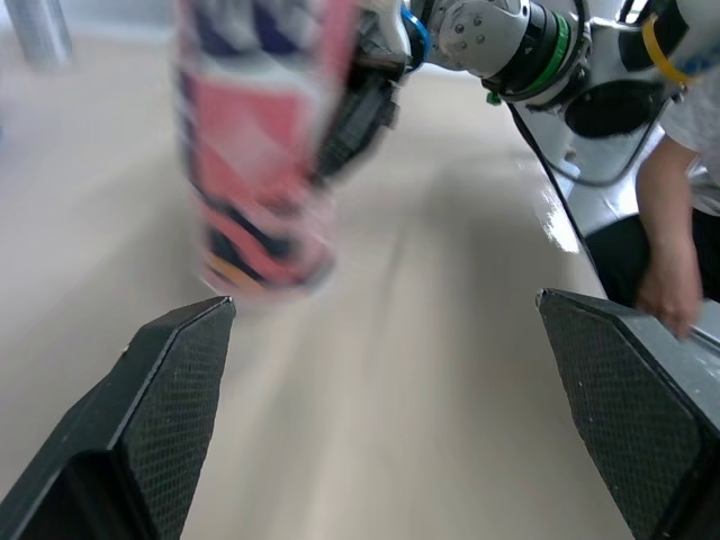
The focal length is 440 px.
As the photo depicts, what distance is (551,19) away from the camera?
29.6cm

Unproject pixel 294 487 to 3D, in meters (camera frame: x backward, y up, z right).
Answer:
(-0.169, -0.084, -0.026)

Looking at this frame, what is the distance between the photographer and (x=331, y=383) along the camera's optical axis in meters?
0.209

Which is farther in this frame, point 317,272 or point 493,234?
point 493,234

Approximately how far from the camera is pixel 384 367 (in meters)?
0.219

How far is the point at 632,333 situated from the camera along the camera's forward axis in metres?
0.070

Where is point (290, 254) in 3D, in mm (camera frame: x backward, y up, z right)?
(-188, 6, -30)

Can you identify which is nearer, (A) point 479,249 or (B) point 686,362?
(B) point 686,362

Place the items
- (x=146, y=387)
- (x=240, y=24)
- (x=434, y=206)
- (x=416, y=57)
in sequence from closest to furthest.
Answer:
(x=146, y=387), (x=240, y=24), (x=416, y=57), (x=434, y=206)

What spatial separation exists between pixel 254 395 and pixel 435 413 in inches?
3.25

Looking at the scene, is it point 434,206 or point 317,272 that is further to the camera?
point 434,206

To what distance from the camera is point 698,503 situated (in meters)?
0.058

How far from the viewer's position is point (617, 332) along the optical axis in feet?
0.235

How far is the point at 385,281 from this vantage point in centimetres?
27.1

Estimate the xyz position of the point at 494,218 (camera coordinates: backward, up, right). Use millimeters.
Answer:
(-342, 40, 103)

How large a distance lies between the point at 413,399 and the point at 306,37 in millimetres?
155

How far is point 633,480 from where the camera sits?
0.068 m

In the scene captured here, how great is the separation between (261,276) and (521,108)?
1.014 ft

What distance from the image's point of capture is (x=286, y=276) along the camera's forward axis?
193 millimetres

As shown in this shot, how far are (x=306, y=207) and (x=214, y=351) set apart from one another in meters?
0.102

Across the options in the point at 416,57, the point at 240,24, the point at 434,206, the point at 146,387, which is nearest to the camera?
the point at 146,387

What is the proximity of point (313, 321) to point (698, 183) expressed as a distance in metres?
0.913

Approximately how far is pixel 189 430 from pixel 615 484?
0.072 metres
